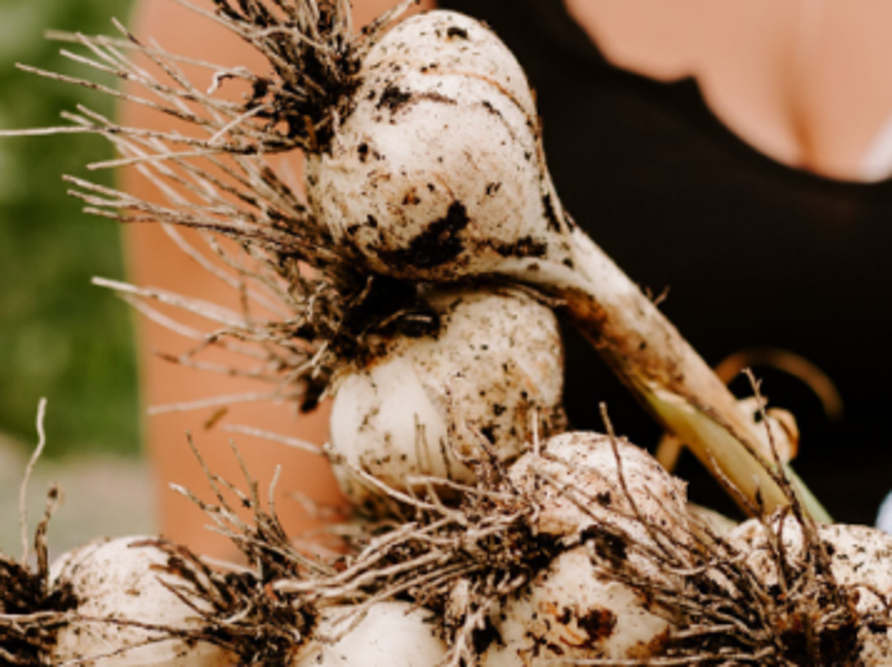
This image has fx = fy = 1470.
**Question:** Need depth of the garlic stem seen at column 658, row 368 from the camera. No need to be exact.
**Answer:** approx. 15 inches

